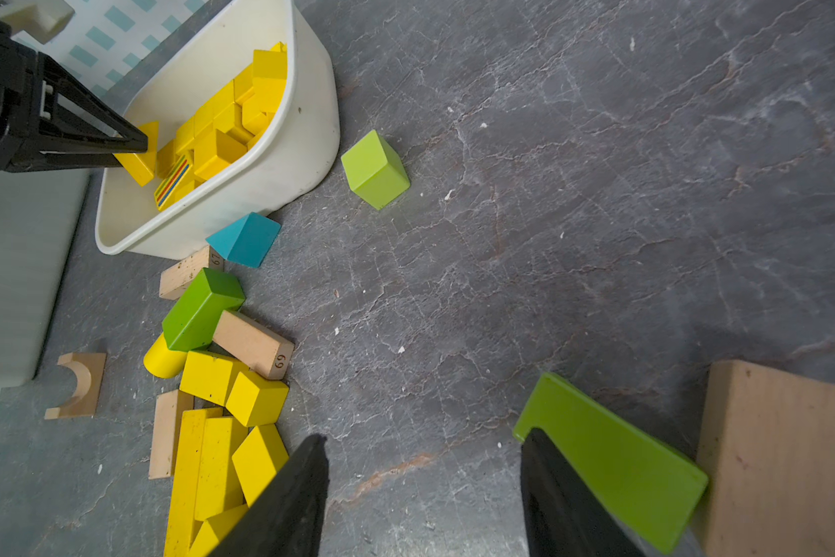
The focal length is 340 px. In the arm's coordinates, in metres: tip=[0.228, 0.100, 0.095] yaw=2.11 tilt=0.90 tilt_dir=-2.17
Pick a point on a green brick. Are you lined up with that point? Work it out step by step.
Green brick: at (646, 484)
Where the gripper would land, going straight down: (502, 431)
Offset right in the image ~ 0.057 m
Offset up in the image ~ -0.010 m
Image right, in the arm's axes = (cos(yaw), sin(yaw)) = (cos(2.11), sin(2.11)) = (-0.513, 0.858)
Image up, in the arm's axes = (-sin(yaw), cos(yaw)) = (-0.858, -0.513)
Move = offset right * image right + offset up * image up = 0.057 * (-0.513, 0.858) + (-0.010) * (-0.858, -0.513) = (-0.021, 0.054) m
Target = tip + move = (0.228, 0.100) + (-0.021, 0.054) = (0.207, 0.154) m
Length of the move = sqrt((-0.021)**2 + 0.054**2) = 0.058 m
Lined up (within 0.02 m)? 0.058 >= 0.02, so no
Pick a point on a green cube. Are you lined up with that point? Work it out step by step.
Green cube: at (372, 162)
Where the gripper would land, going straight down: (502, 431)
Offset right in the image ~ -0.062 m
Offset up in the image ~ 0.146 m
Image right, in the arm's axes = (cos(yaw), sin(yaw)) = (cos(2.11), sin(2.11)) = (-0.513, 0.858)
Image up, in the arm's axes = (-sin(yaw), cos(yaw)) = (-0.858, -0.513)
Move = offset right * image right + offset up * image up = -0.062 * (-0.513, 0.858) + 0.146 * (-0.858, -0.513) = (-0.093, -0.128) m
Target = tip + move = (0.228, 0.100) + (-0.093, -0.128) = (0.135, -0.028) m
Length of the move = sqrt((-0.093)**2 + (-0.128)**2) = 0.158 m
Lined up (within 0.02 m)? 0.158 >= 0.02, so no
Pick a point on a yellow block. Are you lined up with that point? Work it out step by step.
Yellow block: at (182, 525)
Where the gripper would land, going straight down: (502, 431)
Offset right in the image ~ -0.227 m
Offset up in the image ~ -0.067 m
Image right, in the arm's axes = (cos(yaw), sin(yaw)) = (cos(2.11), sin(2.11)) = (-0.513, 0.858)
Image up, in the arm's axes = (-sin(yaw), cos(yaw)) = (-0.858, -0.513)
Move = offset right * image right + offset up * image up = -0.227 * (-0.513, 0.858) + (-0.067) * (-0.858, -0.513) = (0.174, -0.160) m
Target = tip + move = (0.228, 0.100) + (0.174, -0.160) = (0.402, -0.060) m
Length of the move = sqrt(0.174**2 + (-0.160)**2) = 0.236 m
Lined up (within 0.02 m)? 0.236 >= 0.02, so no
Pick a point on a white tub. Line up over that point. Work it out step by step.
White tub: at (282, 168)
Where the gripper would land, going straight down: (502, 431)
Offset right in the image ~ -0.133 m
Offset up in the image ~ 0.156 m
Image right, in the arm's axes = (cos(yaw), sin(yaw)) = (cos(2.11), sin(2.11)) = (-0.513, 0.858)
Image up, in the arm's axes = (-sin(yaw), cos(yaw)) = (-0.858, -0.513)
Move = offset right * image right + offset up * image up = -0.133 * (-0.513, 0.858) + 0.156 * (-0.858, -0.513) = (-0.066, -0.194) m
Target = tip + move = (0.228, 0.100) + (-0.066, -0.194) = (0.162, -0.094) m
Length of the move = sqrt((-0.066)**2 + (-0.194)**2) = 0.205 m
Lined up before moving (within 0.02 m)? 0.205 >= 0.02, so no
